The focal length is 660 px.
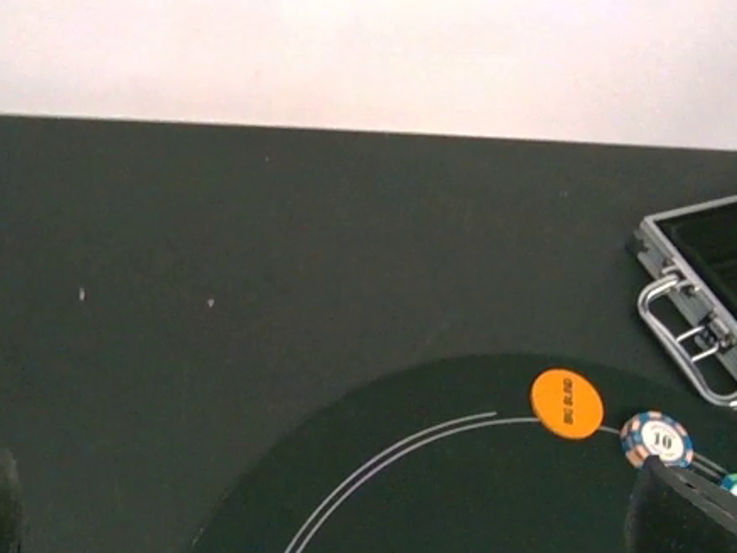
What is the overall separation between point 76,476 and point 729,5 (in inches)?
23.01

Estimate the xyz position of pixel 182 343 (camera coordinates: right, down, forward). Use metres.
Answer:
(-0.120, 0.043, 0.421)

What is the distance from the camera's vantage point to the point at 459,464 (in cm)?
40.6

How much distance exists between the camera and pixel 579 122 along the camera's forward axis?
62.2 cm

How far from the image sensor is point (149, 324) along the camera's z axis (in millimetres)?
424

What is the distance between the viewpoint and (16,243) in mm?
442

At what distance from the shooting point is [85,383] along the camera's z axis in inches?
15.35

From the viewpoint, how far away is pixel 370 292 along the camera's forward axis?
478 mm

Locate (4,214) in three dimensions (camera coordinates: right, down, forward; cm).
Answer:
(-26.0, -4.4, 45.4)

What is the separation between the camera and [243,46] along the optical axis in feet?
1.66

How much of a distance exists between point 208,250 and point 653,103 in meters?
0.42

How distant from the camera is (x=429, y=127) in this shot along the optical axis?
0.60m

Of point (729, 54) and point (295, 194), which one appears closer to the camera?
point (295, 194)

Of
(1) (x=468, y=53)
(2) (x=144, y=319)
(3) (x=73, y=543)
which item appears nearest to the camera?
(3) (x=73, y=543)

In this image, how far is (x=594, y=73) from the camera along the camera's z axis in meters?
0.58

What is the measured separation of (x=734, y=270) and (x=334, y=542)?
1.275 feet

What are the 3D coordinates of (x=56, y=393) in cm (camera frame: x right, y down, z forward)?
(-18.6, 7.0, 38.2)

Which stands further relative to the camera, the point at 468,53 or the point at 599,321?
the point at 468,53

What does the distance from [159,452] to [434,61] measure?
1.208 ft

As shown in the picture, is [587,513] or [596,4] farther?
[596,4]

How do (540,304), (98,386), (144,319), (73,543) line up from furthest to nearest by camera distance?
(540,304) → (144,319) → (98,386) → (73,543)

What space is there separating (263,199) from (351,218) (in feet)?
0.23

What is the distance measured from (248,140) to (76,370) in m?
0.25
